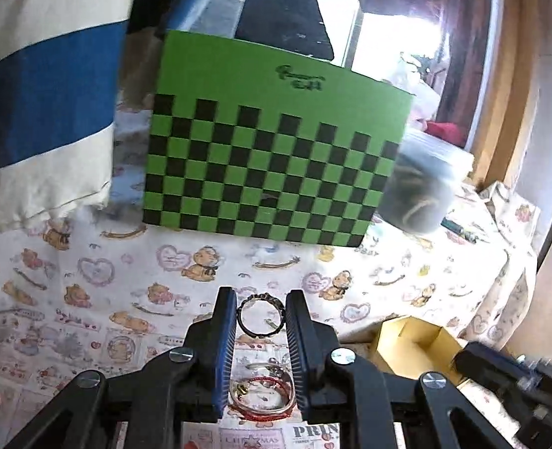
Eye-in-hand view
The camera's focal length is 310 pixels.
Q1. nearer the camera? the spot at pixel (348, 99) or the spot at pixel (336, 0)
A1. The spot at pixel (348, 99)

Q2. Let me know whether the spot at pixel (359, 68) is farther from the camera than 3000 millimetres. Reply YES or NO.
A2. NO

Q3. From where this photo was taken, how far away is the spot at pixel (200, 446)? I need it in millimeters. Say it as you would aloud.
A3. One hundred eighty-five millimetres

